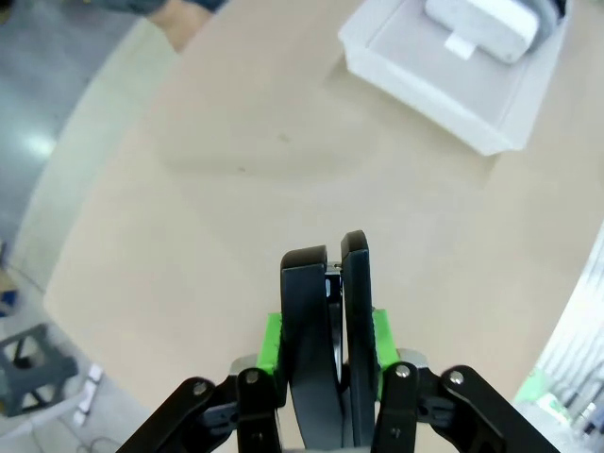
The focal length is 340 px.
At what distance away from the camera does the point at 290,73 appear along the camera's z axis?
1.224ft

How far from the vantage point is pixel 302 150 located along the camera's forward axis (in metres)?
0.369

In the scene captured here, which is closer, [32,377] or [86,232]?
[86,232]

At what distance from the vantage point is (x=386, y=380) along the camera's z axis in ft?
0.310

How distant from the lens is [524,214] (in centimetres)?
35.1

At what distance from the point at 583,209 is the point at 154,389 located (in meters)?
0.601

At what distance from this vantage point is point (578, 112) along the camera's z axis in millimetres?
348

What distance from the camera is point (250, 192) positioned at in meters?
0.371

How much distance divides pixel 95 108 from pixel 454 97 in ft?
5.130

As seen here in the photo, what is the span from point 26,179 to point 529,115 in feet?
6.455

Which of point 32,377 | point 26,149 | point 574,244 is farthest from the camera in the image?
point 26,149

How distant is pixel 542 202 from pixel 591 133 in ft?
0.507

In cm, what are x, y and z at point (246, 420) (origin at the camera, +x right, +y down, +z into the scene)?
(-1.7, 4.7, 8.2)

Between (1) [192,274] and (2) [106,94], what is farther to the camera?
(2) [106,94]

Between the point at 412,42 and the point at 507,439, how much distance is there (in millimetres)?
429

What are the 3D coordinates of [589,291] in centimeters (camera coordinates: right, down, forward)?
(48.6, 8.2, 44.6)

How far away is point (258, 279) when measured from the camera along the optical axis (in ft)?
1.207

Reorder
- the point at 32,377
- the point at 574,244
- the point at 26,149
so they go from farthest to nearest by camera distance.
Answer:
the point at 26,149, the point at 32,377, the point at 574,244

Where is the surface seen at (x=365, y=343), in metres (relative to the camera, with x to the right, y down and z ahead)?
(0.022, 0.038, 0.125)

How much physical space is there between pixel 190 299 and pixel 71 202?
133.2 centimetres

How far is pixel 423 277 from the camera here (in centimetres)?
35.7

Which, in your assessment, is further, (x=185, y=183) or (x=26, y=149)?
(x=26, y=149)

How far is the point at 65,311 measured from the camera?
1.256 ft
